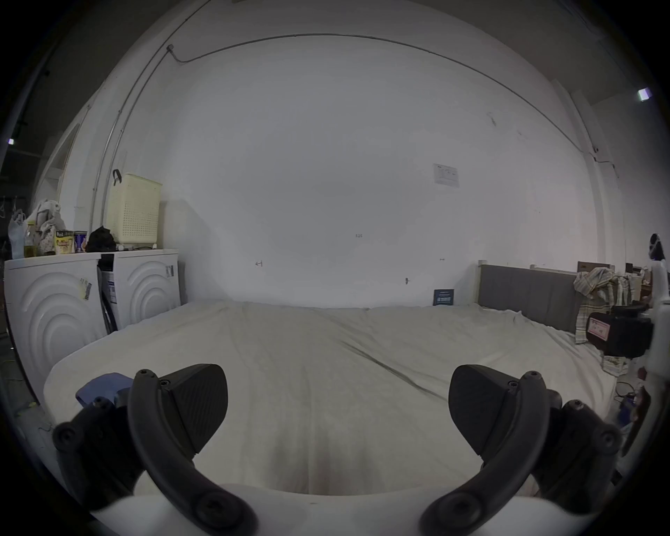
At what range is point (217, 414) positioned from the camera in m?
0.066

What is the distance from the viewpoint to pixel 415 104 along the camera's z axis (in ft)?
3.861

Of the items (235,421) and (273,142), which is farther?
(273,142)

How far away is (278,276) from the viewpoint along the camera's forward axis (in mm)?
1242

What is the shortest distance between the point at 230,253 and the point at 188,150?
3.233 ft

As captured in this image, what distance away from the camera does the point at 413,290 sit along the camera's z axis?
50.44 inches

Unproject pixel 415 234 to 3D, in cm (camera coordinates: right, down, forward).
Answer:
(53.8, -23.0, 125.8)

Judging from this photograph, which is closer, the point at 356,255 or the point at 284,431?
the point at 284,431

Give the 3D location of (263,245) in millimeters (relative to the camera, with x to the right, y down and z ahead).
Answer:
(-466, -151, 1226)

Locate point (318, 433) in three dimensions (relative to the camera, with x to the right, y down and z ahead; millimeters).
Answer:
(-32, 314, 292)

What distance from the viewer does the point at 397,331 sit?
0.810 m

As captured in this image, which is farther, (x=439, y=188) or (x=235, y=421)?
(x=439, y=188)

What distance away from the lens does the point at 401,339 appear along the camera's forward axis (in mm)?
727

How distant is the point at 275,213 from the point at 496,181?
1836 mm

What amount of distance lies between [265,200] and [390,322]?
3.463ft

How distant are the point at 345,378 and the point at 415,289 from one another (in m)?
0.964

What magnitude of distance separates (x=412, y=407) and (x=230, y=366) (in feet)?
1.608

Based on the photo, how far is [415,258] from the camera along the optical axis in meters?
1.268

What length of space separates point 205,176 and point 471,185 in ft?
6.682

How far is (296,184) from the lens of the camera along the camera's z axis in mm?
1204

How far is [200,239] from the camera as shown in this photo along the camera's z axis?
120.5cm
